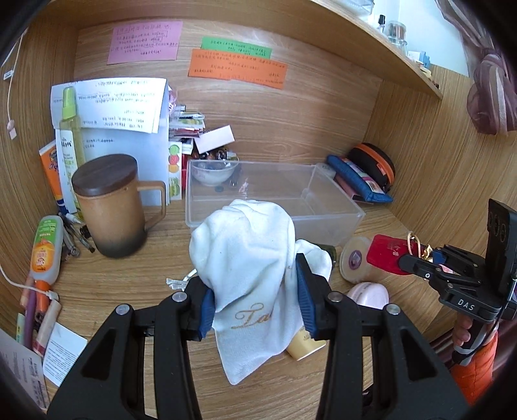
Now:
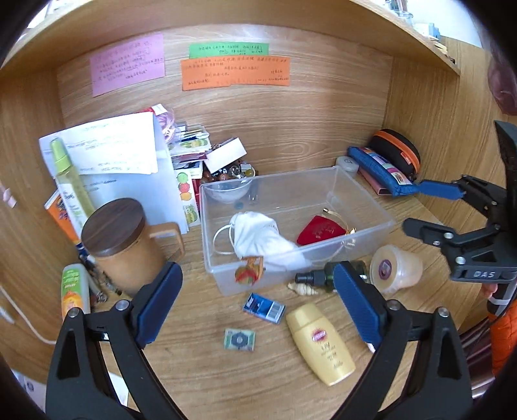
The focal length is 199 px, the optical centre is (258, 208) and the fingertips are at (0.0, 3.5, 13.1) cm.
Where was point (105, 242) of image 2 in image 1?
[95, 182]
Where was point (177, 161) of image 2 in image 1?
[172, 134]
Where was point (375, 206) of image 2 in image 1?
[348, 200]
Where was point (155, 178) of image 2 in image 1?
[150, 143]
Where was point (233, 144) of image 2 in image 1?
[224, 130]
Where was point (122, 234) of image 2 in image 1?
[114, 177]
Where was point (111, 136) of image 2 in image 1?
[123, 94]
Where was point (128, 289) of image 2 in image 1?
[103, 242]
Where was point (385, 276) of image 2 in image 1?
[354, 266]
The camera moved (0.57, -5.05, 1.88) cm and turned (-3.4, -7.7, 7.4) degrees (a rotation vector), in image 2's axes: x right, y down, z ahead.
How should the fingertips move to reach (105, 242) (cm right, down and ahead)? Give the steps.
Same point in image 1: (95, 182)
Lens distortion: too large to triangulate
Depth by eye ~ 15.4 cm
Right of the camera ~ -15.4 cm
Down from the camera ~ 3.4 cm
Offset = (right, down, depth) - fingertips = (-15.4, 3.4, 15.4) - (0.0, 3.5, 13.1) = (-15.4, -0.1, 2.3) cm
Between the fingers? no
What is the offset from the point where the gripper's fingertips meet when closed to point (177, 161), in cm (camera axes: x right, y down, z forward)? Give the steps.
Same point in image 1: (172, 134)
Lens distortion: too large to triangulate
Depth by eye ~ 26.5 cm
Right of the camera ~ -11.8 cm
Down from the camera ~ -6.8 cm
Offset = (right, down, depth) - fingertips = (-11.8, -6.8, 26.5) - (0.0, 3.5, 13.1) = (-11.8, -10.3, 13.4) cm
Between the fingers? no
